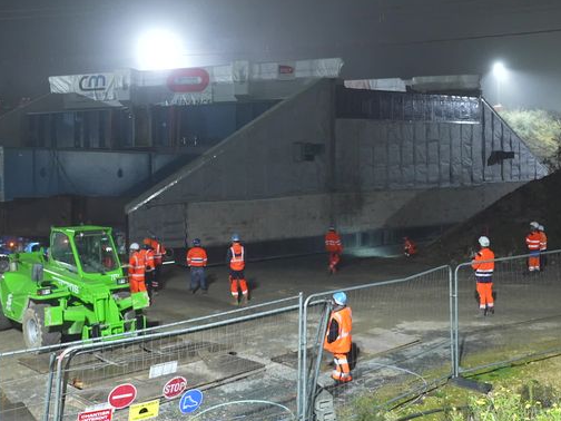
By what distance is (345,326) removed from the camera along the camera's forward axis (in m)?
8.92

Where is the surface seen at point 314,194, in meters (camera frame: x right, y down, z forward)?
(1.31, -0.62, 24.62)

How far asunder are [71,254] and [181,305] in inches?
169

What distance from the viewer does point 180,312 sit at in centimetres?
1469

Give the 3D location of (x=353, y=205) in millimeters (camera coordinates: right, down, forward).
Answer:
(2942, -203, 25819)

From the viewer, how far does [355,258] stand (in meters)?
23.9

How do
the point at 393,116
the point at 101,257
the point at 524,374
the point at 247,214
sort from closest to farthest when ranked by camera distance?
1. the point at 524,374
2. the point at 101,257
3. the point at 247,214
4. the point at 393,116

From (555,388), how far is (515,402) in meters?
2.71

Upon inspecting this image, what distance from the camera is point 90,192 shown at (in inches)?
998

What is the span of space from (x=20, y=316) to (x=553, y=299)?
11.8 m

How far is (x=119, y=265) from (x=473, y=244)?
47.2 ft

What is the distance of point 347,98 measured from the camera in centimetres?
2544

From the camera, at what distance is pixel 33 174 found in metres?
24.4

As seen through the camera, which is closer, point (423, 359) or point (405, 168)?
point (423, 359)

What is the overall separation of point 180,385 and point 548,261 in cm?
1565

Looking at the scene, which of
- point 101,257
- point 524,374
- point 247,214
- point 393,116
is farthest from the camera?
point 393,116

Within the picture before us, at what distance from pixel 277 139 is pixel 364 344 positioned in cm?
1306

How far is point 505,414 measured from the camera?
19.9ft

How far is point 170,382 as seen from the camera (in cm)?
646

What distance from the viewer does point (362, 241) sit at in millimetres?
26359

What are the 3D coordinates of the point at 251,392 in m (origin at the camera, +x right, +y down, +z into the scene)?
(-0.41, 2.55, 8.99)

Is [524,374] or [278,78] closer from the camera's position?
[524,374]

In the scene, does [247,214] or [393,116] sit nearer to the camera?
[247,214]
